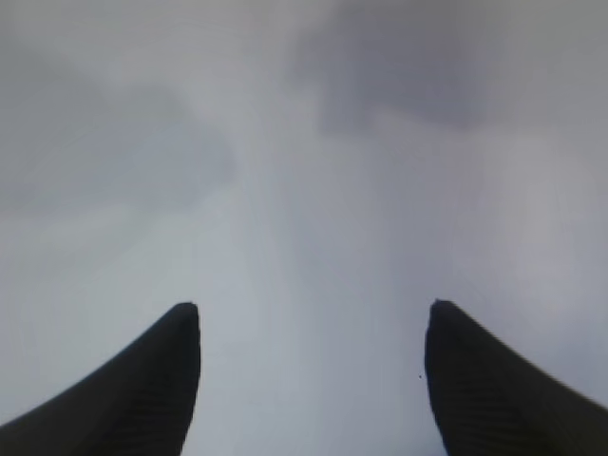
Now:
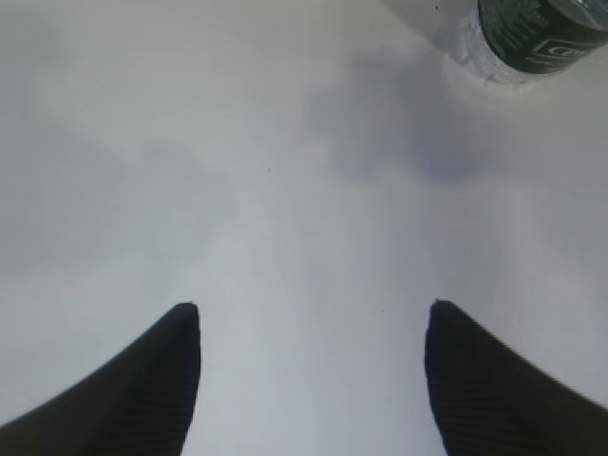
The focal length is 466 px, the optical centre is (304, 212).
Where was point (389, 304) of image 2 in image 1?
[377, 201]
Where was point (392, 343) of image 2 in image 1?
[378, 241]
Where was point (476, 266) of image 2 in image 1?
[470, 161]
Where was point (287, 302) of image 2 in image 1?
[268, 199]
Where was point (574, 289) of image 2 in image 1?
[571, 185]
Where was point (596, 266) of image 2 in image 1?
[596, 161]
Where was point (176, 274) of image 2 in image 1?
[147, 167]
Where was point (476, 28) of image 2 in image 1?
out of view
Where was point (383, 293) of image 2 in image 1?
[370, 189]
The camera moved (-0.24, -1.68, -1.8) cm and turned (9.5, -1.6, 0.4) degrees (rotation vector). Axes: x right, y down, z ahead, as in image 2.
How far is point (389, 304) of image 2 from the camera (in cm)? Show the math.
Same point in image 1: (377, 201)
Lens distortion: small
With the camera's turn undone = (377, 201) rotated by (-9.5, 1.6, -0.4) degrees = (391, 278)
Disparity in y = 278 - 304 = -26 px
Pixels from centre = 278 - 212 = 66 px
Depth = (focal length * move down - pixels from centre * move ahead) / disparity = (466 * (-1.68) - 66 * (-1.8)) / (-26) = (-782.88 - (-118.8)) / (-26) = -664.08 / (-26) = 25.5 cm
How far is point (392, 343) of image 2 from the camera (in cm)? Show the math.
Same point in image 1: (378, 241)
Lens distortion: small
With the camera's turn undone = (378, 241) rotated by (-9.5, 1.6, -0.4) degrees = (394, 320)
Disparity in y = 320 - 343 = -23 px
Pixels from centre = 320 - 212 = 108 px
Depth = (focal length * move down - pixels from centre * move ahead) / disparity = (466 * (-1.68) - 108 * (-1.8)) / (-23) = (-782.88 - (-194.4)) / (-23) = -588.48 / (-23) = 25.6 cm
